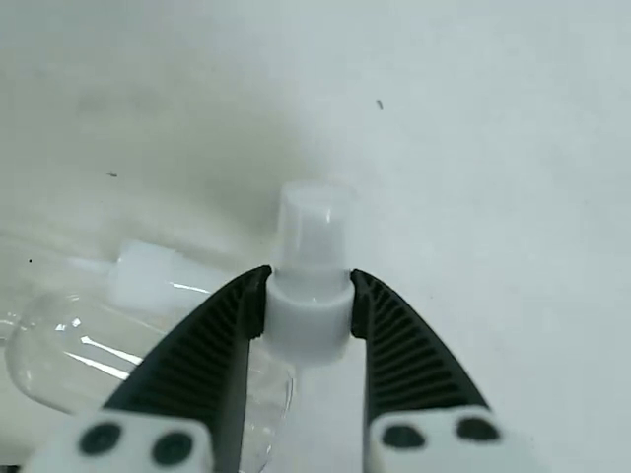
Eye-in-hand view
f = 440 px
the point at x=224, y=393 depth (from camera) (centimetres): 8.9
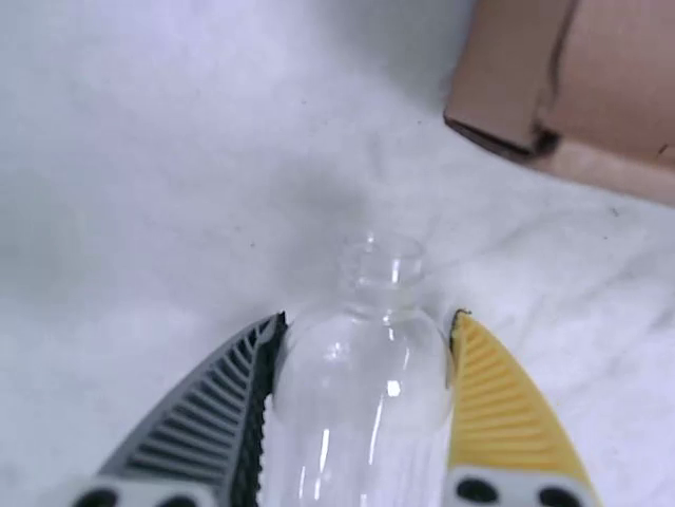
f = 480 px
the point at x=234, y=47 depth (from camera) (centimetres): 10.7
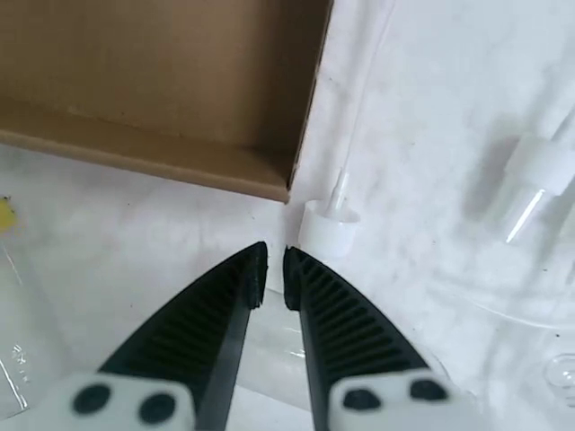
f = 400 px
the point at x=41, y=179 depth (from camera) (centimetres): 18.2
